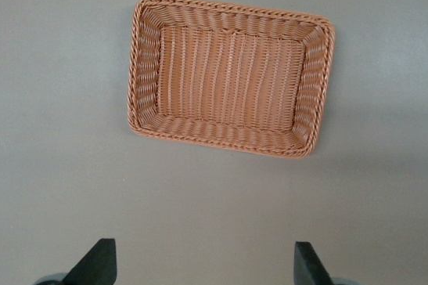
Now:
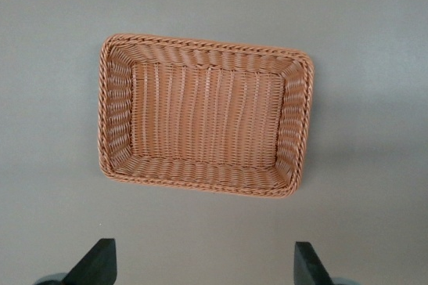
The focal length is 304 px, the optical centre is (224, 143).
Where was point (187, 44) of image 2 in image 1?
[215, 6]
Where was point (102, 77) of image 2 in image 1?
[134, 36]
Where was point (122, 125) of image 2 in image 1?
[149, 85]
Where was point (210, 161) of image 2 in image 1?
[230, 123]
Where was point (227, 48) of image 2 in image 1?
[253, 12]
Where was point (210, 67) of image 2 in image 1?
[235, 32]
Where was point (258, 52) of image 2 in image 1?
[282, 16]
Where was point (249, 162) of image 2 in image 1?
[268, 125]
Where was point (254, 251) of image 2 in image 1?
[268, 211]
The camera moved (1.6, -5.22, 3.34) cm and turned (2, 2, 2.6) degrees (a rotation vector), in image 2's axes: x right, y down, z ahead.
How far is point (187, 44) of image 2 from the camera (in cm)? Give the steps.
Same point in image 1: (215, 6)
Lens distortion: small
Corrected for the turn = (215, 6) rotated by (-2, -2, -2.6) degrees = (199, 19)
Shift in y = 19 − 44 = -25 px
Pixels from centre = 19 − 143 = -124 px
Depth = (focal length × move down − pixels from centre × move ahead) ÷ shift = (304 × (-5.22) − (-124) × 3.34) ÷ (-25) = (-1586.88 − (-414.16)) ÷ (-25) = -1172.72 ÷ (-25) = 46.9 cm
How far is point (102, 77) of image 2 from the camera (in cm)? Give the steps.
Same point in image 1: (134, 36)
Lens distortion: small
Corrected for the turn = (134, 36) rotated by (-2, -2, -2.6) degrees = (119, 51)
Shift in y = 51 − 77 = -26 px
Pixels from centre = 51 − 143 = -92 px
Depth = (focal length × move down − pixels from centre × move ahead) ÷ shift = (304 × (-5.22) − (-92) × 3.34) ÷ (-26) = (-1586.88 − (-307.28)) ÷ (-26) = -1279.6 ÷ (-26) = 49.2 cm
